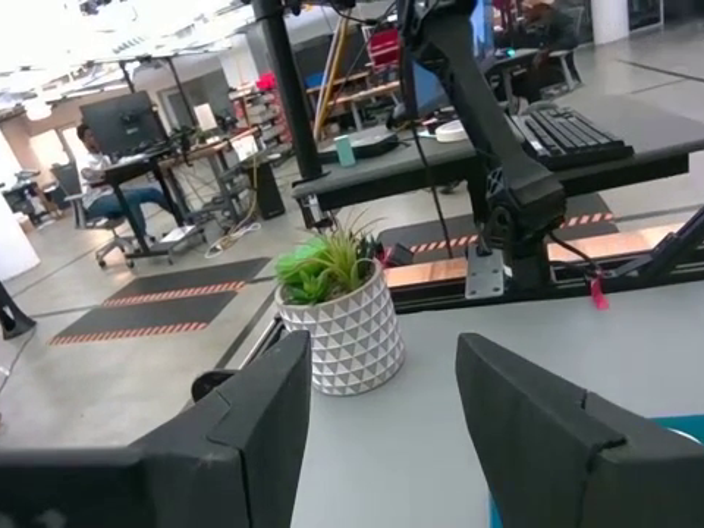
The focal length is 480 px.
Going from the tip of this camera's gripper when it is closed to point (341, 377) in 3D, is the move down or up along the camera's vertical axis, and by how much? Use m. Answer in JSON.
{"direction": "down", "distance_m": 0.107}

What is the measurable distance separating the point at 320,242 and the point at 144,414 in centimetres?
191.3

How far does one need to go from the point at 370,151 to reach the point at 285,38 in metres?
0.275

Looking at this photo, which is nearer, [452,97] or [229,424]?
[229,424]

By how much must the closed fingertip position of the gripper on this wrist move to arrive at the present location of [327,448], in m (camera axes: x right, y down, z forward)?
(-0.033, 0.165, 0.365)

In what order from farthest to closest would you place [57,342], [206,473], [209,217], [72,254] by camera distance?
[72,254] → [209,217] → [57,342] → [206,473]

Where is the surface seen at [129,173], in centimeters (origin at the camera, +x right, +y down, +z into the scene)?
(-170.0, -68.9, 358.8)

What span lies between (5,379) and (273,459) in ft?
11.532

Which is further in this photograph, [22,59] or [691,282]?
[22,59]

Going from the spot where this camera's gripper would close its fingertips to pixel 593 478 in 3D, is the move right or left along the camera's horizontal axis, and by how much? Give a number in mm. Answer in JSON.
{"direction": "right", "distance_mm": 22}

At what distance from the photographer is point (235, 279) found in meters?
3.201

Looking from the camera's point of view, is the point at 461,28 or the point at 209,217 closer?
the point at 461,28

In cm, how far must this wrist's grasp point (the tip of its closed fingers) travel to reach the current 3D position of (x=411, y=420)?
39.6

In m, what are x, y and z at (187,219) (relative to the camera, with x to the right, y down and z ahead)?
(-1.454, -0.393, 4.152)

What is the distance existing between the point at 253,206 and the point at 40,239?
113.73 inches

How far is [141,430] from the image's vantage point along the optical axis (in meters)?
1.983

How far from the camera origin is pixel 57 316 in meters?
3.537

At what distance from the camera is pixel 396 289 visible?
716 mm

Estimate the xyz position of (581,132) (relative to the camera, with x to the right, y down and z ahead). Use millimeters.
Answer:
(441, -252, 919)

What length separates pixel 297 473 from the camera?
90mm

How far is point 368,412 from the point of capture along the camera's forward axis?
50.6cm

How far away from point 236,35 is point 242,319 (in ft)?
11.482

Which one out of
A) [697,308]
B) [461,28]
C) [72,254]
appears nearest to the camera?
[697,308]

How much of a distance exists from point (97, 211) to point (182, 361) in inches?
85.89

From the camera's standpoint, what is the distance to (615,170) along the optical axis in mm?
821

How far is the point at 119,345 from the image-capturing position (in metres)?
2.786

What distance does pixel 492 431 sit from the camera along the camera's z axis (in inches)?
3.45
